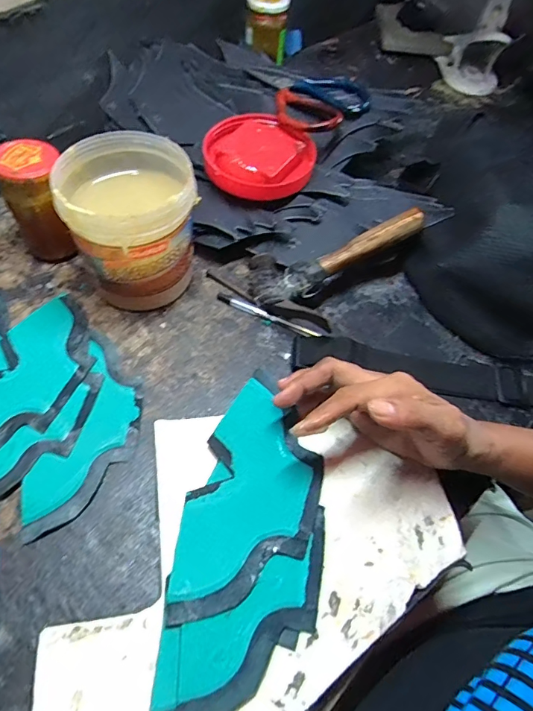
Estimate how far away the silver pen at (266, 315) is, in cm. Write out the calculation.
Opposite edges: (218, 295), (322, 337)
True size across the view ≈ 11.7 cm
Size in pixels = √((322 - 218)² + (337 - 295)²) = 112 px
Focal length ≈ 440 px
Depth = focal length × true size / size in pixels = 440 × 11.7 / 112 = 46.0 cm
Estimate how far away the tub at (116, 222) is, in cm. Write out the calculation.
Opposite edges: (126, 130), (126, 311)
True size across the view ≈ 17.6 cm
Size in pixels = 311 - 130 = 181 px
Depth = focal length × true size / size in pixels = 440 × 17.6 / 181 = 42.8 cm
